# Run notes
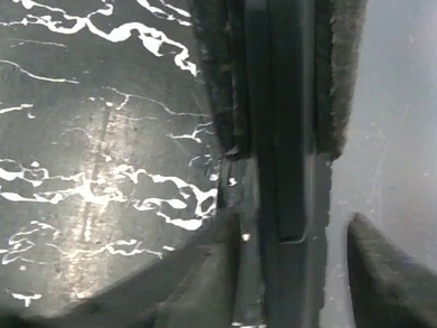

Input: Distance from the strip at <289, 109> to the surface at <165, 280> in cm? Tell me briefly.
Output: Somewhere around 3.9 cm.
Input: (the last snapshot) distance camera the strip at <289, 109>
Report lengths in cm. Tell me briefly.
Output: Estimated at 8.1 cm.
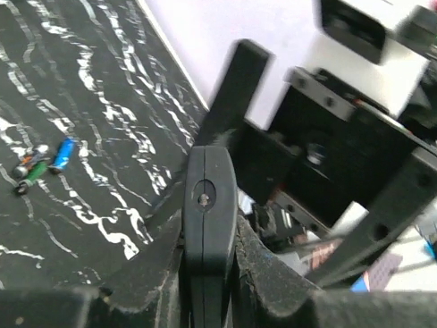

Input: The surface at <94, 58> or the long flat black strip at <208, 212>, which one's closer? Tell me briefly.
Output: The long flat black strip at <208, 212>.
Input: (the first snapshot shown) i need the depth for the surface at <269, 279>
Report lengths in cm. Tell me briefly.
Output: That's 11.0 cm.
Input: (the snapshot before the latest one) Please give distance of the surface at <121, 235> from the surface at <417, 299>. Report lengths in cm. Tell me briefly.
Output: It comes to 33.1 cm.
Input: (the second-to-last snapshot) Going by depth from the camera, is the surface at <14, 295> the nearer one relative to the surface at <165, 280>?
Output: Nope.
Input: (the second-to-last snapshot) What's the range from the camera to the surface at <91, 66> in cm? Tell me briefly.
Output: I'd say 40.3 cm.
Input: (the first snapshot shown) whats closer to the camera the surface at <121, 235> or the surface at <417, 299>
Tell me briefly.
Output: The nearer one is the surface at <417, 299>.
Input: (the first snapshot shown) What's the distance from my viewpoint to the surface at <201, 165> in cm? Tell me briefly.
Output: The camera is 43.2 cm from the surface at <201, 165>.
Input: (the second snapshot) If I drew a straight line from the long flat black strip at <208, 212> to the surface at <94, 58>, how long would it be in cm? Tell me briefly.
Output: About 48.0 cm.
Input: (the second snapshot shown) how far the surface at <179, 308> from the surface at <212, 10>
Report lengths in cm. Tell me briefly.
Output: approx 70.6 cm
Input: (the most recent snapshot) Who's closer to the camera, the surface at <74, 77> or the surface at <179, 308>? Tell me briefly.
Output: It's the surface at <179, 308>.
